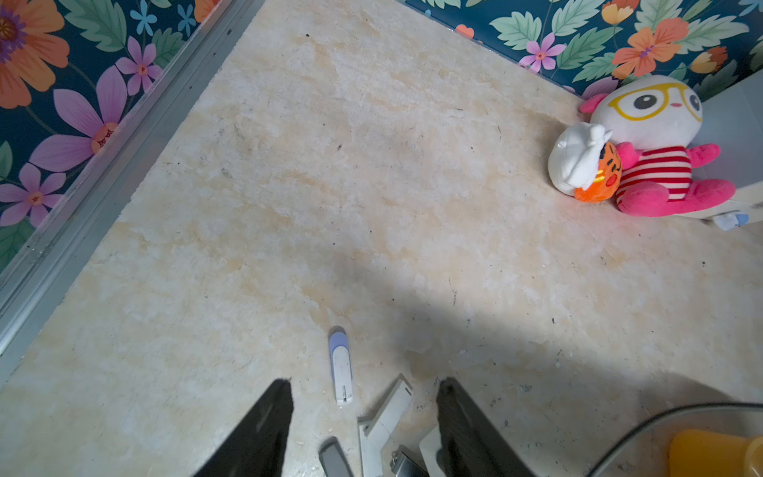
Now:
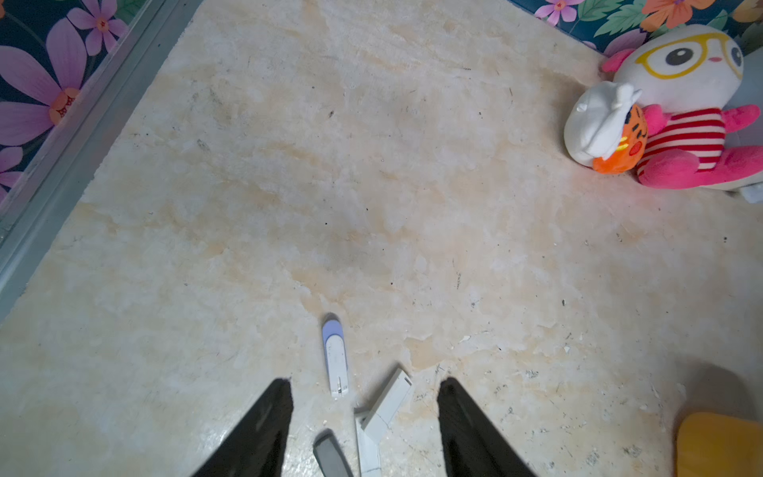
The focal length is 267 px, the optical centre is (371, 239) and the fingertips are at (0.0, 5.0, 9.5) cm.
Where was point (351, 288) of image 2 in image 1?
[356, 303]
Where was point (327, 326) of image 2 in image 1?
[334, 338]
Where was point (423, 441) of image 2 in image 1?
[422, 451]
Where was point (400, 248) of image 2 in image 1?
[401, 267]
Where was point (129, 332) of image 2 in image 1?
[153, 339]
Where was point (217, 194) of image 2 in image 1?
[237, 216]
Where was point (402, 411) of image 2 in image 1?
[403, 422]
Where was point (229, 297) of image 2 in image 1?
[245, 309]
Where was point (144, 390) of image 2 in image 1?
[164, 394]
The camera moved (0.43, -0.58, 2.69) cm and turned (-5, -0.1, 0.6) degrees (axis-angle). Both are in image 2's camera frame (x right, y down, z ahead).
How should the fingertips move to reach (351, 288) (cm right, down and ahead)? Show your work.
In image 1: (356, 303)
Lens distortion: small
Corrected for the turn = (356, 303) rotated by (5, 0.1, -0.6) degrees = (357, 279)
Parallax in y = 279 - 288 = -9 px, too small to triangulate
Estimated depth ~ 25.3 cm
Right of the camera ~ -1.9 cm
Down from the camera ~ 4.4 cm
From the fingertips = (right, down, depth) - fingertips = (-1.9, 4.4, 25.3) - (0.0, 5.0, 9.5) = (-1.9, -0.6, 15.8) cm
Between the fingers? no
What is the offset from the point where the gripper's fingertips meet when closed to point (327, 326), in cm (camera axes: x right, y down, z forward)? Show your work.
In image 1: (334, 338)
Lens distortion: small, but non-square pixels can throw off triangulation
Estimated depth ~ 23.6 cm
Right of the camera ~ -3.9 cm
Down from the camera ~ 7.2 cm
From the fingertips = (right, down, depth) - fingertips = (-3.9, 7.2, 23.6) - (0.0, 5.0, 9.5) = (-3.9, 2.2, 14.1) cm
Between the fingers? no
